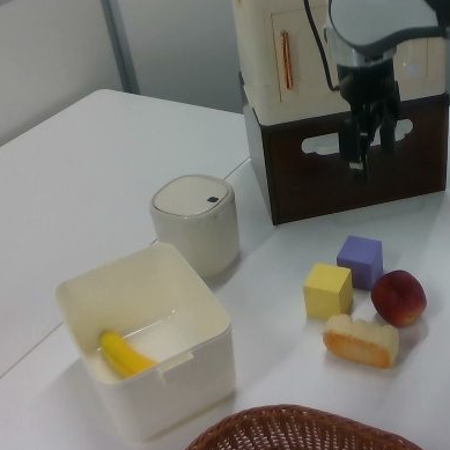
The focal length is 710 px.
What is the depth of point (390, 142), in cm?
103.6
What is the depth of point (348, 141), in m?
0.93
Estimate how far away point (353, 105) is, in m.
0.94
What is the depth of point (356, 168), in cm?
96.2
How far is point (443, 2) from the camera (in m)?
0.69
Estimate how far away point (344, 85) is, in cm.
93.1
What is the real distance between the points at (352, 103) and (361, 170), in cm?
9.3
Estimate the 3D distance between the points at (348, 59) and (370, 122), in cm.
9.8
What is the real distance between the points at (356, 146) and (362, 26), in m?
0.22
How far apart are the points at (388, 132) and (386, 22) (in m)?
0.32
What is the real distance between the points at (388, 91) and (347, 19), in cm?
19.8
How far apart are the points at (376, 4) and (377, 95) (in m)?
0.21
